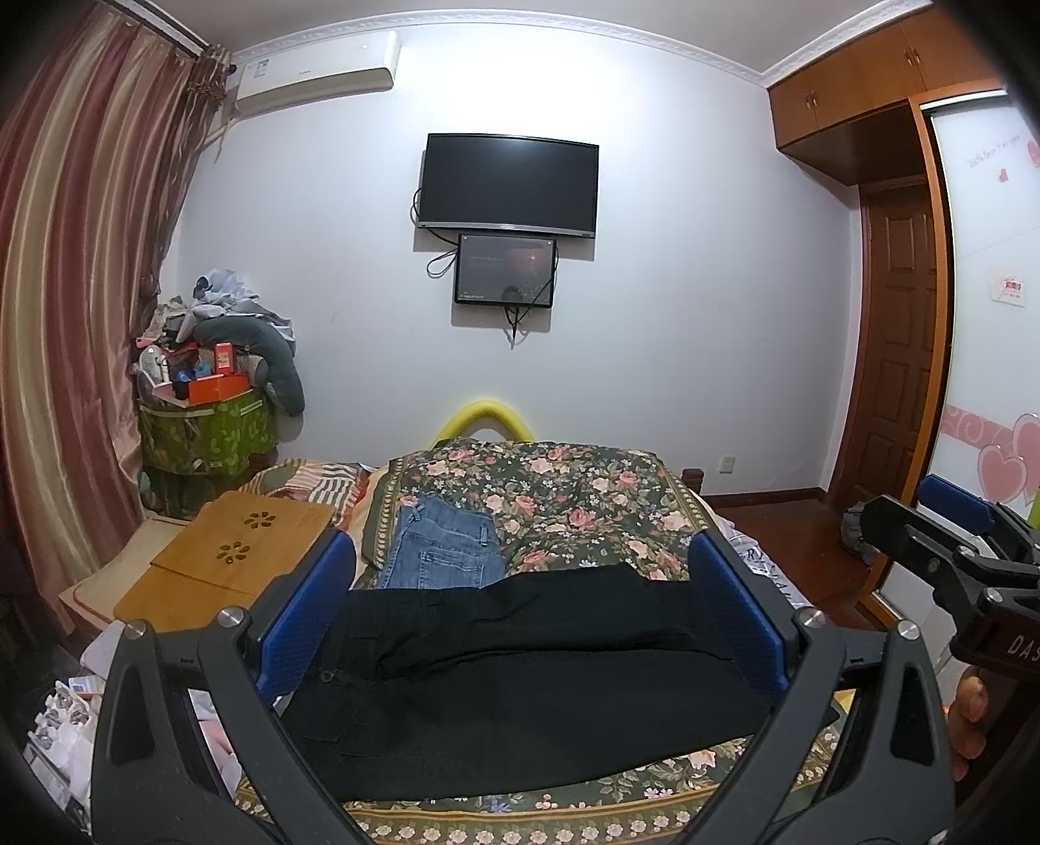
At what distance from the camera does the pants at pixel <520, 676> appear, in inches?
13.6 inches.
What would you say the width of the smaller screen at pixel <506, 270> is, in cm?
39.1 centimetres.
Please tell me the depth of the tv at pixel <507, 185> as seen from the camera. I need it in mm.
1428 millimetres.
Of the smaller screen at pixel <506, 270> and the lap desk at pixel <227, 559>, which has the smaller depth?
The lap desk.
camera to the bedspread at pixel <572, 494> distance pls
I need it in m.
0.923 metres.
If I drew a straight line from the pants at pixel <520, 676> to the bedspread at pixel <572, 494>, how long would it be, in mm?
595 millimetres.
